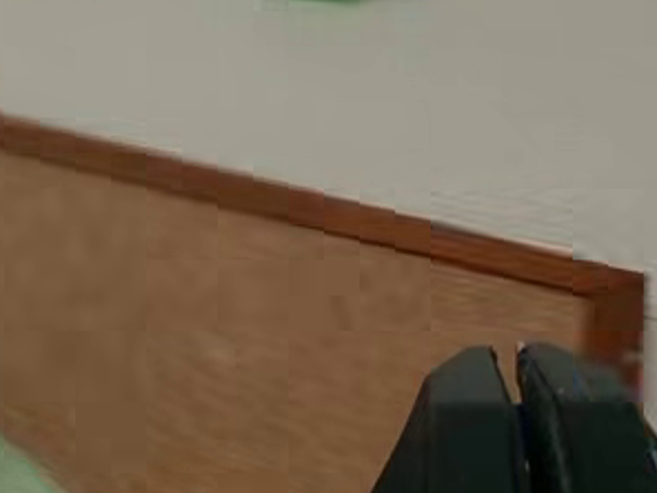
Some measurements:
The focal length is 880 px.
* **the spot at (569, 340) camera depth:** 25 cm
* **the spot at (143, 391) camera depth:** 23 cm
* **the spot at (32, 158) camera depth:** 31 cm
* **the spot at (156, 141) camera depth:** 32 cm
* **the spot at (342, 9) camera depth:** 42 cm
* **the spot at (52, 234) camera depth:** 28 cm
